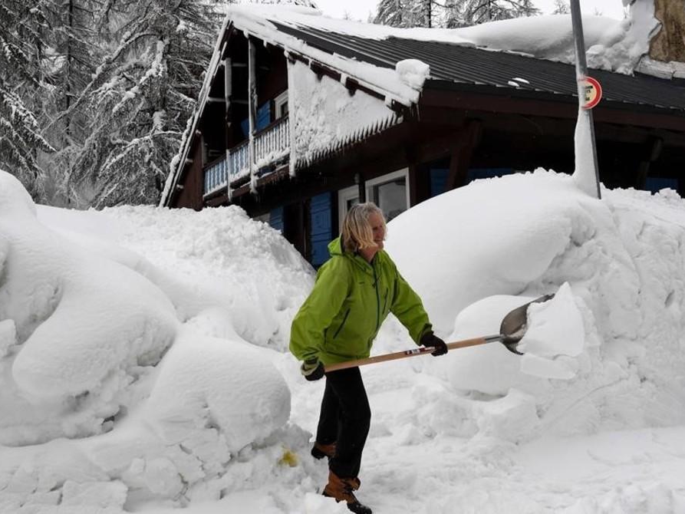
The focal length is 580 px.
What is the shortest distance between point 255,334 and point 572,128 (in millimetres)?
5274

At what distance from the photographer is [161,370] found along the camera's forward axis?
3080mm

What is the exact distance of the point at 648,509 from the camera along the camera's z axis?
268cm

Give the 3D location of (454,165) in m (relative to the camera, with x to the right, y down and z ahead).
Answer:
(1.47, -1.20, 7.45)

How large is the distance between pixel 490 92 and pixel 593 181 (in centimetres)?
186

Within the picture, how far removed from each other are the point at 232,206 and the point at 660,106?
7.62 metres

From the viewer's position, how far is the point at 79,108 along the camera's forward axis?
20796 mm

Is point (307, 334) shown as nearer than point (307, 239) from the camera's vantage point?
Yes

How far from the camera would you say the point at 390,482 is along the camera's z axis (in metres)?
3.26

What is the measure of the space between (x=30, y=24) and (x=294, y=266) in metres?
14.9

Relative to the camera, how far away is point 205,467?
295 centimetres

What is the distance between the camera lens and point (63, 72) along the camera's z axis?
71.7 feet

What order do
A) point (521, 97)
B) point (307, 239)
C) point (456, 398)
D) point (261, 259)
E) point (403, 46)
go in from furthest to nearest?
point (307, 239)
point (403, 46)
point (261, 259)
point (521, 97)
point (456, 398)

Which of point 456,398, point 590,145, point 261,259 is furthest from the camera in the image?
point 261,259

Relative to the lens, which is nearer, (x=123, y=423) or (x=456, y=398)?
(x=123, y=423)

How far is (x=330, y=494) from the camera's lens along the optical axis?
298 cm

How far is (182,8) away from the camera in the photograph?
1986cm

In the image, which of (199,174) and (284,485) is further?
(199,174)

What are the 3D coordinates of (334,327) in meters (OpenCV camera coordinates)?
(-0.04, 0.38, 3.10)

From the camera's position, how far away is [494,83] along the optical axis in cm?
710

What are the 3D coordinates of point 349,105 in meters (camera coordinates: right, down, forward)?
(0.11, -2.25, 8.56)

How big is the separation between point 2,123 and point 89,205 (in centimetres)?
601

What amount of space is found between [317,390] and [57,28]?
2143 centimetres
